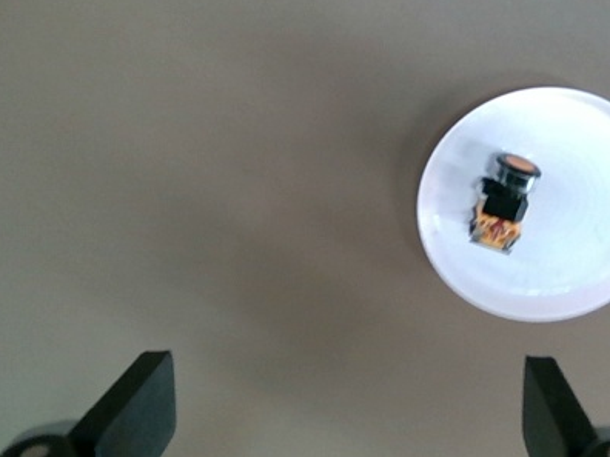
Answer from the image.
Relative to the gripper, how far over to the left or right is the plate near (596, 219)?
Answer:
right: 16.9 cm
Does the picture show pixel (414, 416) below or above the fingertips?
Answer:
below
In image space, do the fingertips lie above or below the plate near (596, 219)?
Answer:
below
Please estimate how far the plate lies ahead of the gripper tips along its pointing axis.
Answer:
about 28.9 cm
